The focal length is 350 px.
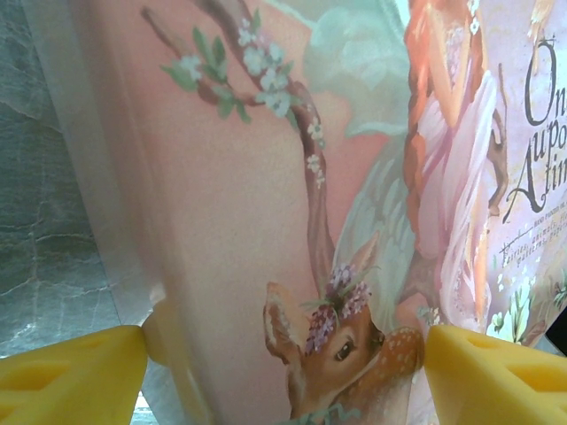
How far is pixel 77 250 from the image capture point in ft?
0.374

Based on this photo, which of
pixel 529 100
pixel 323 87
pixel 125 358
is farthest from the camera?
pixel 529 100

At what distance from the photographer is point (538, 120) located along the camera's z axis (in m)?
0.112

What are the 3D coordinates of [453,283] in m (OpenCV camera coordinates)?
(0.047, 0.019, 0.094)

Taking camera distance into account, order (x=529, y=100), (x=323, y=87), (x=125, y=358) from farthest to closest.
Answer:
(x=529, y=100) > (x=125, y=358) > (x=323, y=87)

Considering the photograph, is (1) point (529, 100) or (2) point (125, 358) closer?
(2) point (125, 358)

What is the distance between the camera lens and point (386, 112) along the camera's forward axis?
0.225 ft

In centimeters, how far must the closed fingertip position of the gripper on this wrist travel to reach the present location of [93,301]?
7.0

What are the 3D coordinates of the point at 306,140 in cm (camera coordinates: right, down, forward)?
(0.5, -1.3, 6.0)

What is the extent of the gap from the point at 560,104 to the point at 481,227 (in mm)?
60

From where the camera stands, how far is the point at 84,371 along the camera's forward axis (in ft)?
0.222

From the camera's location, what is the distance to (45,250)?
10.8cm

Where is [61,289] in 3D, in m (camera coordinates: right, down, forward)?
(-0.071, 0.025, 0.113)

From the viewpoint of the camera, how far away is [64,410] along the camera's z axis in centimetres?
6.2

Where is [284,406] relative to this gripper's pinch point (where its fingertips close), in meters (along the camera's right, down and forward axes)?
(0.000, 0.004, -0.025)

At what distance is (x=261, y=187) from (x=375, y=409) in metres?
0.061

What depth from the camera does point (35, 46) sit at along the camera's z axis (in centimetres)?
10.0

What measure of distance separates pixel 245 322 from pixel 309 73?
45 millimetres

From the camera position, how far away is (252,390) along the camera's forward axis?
2.59 inches

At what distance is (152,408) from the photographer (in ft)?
0.430

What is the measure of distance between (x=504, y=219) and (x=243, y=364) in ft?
0.312

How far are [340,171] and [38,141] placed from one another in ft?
0.305

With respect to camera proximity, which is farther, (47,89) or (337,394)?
(47,89)

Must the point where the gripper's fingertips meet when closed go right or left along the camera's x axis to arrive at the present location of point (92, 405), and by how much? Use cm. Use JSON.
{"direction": "left", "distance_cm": 3.9}

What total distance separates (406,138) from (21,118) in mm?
106

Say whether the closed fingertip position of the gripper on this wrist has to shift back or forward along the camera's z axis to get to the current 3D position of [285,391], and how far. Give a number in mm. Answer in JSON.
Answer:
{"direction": "back", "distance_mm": 25}
